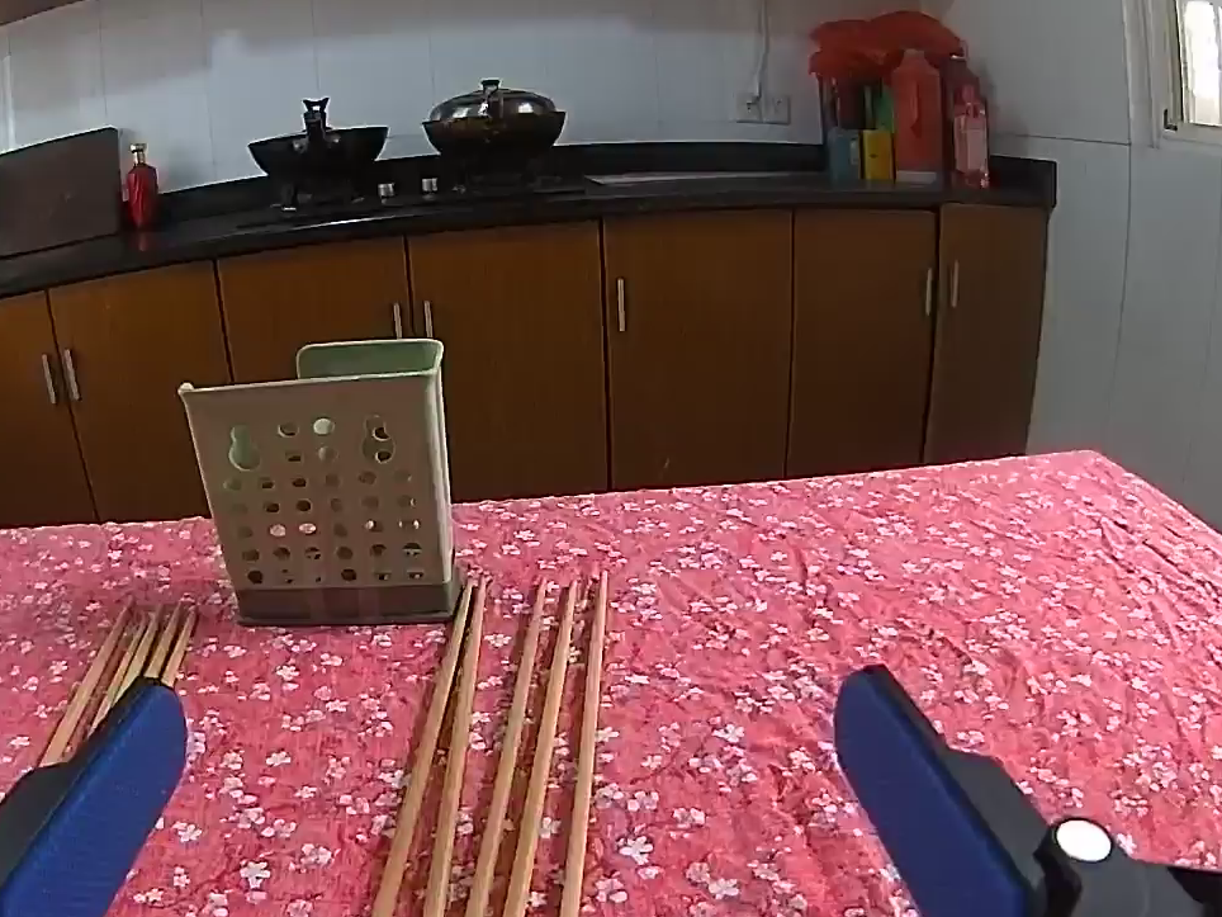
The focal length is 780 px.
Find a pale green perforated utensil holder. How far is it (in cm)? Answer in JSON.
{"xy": [331, 507], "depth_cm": 38.3}
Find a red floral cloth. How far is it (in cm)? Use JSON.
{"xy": [958, 622], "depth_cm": 36.6}
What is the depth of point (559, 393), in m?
1.539
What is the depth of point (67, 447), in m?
1.450
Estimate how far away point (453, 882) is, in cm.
24.8
